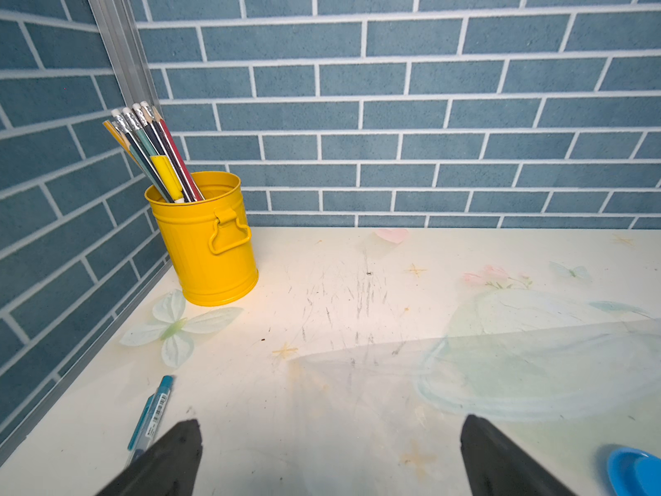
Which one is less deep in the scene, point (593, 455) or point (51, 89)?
point (593, 455)

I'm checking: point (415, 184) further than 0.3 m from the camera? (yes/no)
yes

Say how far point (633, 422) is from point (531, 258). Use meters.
about 0.226 m

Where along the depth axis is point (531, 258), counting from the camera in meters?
about 0.401 m

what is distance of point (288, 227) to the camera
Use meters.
about 0.494 m

